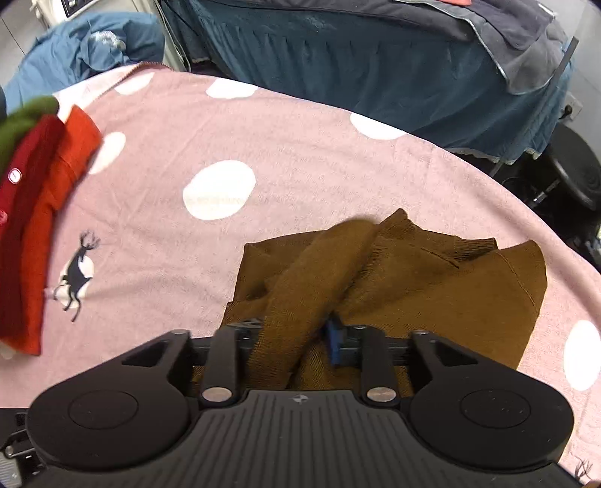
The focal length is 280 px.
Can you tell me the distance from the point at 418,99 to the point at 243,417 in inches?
28.09

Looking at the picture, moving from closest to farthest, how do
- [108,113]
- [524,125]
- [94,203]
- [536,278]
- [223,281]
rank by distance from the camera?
[536,278] → [223,281] → [94,203] → [108,113] → [524,125]

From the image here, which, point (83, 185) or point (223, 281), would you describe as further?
point (83, 185)

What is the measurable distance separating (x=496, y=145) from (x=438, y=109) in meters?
0.191

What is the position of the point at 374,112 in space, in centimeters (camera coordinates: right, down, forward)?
(20.4, -38.7, 72.9)

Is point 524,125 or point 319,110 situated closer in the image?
point 319,110

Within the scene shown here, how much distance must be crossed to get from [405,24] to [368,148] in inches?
16.21

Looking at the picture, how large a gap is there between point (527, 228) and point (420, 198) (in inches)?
4.67

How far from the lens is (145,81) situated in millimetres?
348

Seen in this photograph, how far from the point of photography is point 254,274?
0.176 metres

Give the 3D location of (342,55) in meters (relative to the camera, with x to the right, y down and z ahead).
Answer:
(0.104, -0.519, 0.629)

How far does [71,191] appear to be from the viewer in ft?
0.934

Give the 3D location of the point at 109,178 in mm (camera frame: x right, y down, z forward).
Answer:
(-247, -86, 284)

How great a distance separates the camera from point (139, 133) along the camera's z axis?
1.002 ft

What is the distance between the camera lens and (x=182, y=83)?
0.335m

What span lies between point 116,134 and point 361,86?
635mm

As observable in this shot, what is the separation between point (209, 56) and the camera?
102.6cm

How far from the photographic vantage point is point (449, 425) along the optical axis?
0.044m

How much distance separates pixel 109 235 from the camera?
10.04 inches

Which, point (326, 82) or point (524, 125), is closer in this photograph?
point (524, 125)

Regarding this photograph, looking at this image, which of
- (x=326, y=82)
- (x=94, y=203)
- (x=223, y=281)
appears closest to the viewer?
(x=223, y=281)

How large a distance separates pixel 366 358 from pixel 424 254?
12.6 cm

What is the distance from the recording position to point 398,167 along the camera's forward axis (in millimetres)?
256
